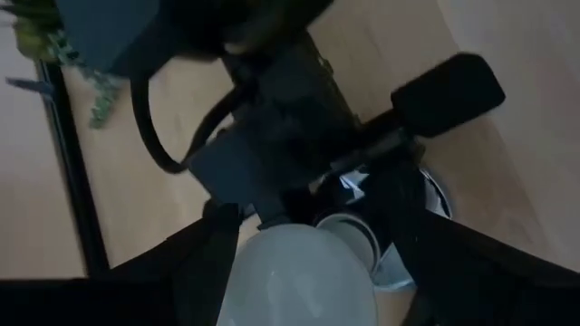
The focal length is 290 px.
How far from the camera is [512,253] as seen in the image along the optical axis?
6.7 centimetres

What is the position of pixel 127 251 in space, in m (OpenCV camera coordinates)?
(-0.220, 0.114, 0.388)

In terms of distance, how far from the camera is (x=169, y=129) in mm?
336

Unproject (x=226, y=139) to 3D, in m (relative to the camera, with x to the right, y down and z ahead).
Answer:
(-0.027, -0.010, 0.118)

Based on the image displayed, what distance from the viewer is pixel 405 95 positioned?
12.5 centimetres

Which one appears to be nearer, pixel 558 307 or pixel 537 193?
pixel 558 307

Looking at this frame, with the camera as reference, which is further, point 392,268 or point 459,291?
point 392,268

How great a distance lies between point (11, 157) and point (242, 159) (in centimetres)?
68.3

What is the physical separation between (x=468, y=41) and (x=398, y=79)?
4.8cm

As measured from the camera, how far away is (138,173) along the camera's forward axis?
369 mm

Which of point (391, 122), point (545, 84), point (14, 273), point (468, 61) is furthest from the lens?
point (14, 273)

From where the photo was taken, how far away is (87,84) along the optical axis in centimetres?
41.7

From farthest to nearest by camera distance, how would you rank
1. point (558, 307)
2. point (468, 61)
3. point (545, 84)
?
point (545, 84)
point (468, 61)
point (558, 307)

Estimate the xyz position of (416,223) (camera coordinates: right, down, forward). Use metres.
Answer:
(0.038, 0.018, 0.090)

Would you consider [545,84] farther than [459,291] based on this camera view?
Yes

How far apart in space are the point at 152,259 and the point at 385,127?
120 mm

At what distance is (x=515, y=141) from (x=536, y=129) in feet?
0.04

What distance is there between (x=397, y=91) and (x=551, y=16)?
12.4 centimetres

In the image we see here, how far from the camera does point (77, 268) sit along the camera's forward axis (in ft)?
1.48

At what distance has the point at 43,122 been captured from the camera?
48.4cm

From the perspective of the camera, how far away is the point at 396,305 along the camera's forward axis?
0.22 m

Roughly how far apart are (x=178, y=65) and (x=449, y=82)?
293 mm

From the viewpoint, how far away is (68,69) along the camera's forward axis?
1.446 ft
